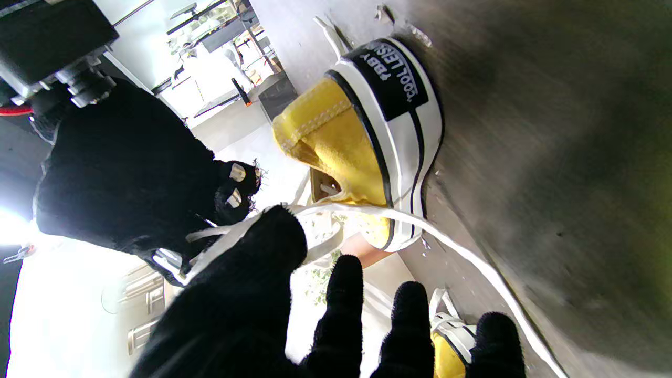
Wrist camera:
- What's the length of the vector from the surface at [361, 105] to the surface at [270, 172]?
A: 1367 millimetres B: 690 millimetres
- B
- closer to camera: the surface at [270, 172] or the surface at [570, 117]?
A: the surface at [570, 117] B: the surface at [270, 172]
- A
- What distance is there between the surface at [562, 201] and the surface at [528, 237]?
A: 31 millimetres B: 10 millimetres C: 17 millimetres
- A
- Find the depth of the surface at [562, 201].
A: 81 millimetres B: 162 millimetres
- A
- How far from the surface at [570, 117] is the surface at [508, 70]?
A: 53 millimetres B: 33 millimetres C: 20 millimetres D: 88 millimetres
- C
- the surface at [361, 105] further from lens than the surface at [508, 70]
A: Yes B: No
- A
